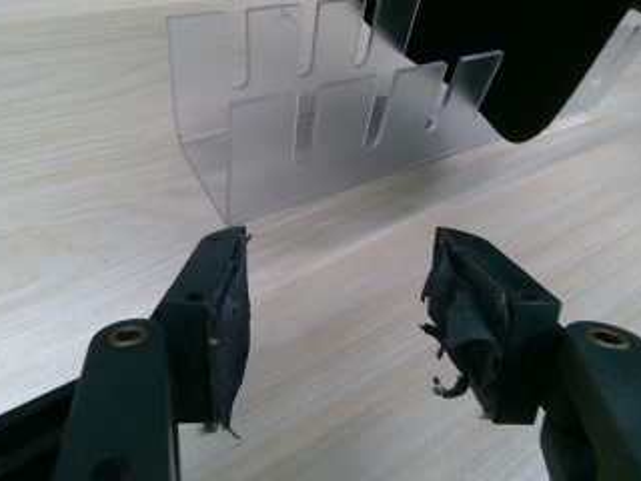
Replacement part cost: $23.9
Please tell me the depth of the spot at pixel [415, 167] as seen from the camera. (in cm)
25.6
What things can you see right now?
Clear slotted holder, dark object, wood-grain surface, gripper fingers
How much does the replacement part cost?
$23.9
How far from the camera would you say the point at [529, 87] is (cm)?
20.3
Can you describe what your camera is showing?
My open black gripper, with torn padding on its fingers, is over a pale wood-grain surface facing a clear slotted plastic holder with a dark object behind it.
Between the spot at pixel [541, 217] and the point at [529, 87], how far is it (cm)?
7.9
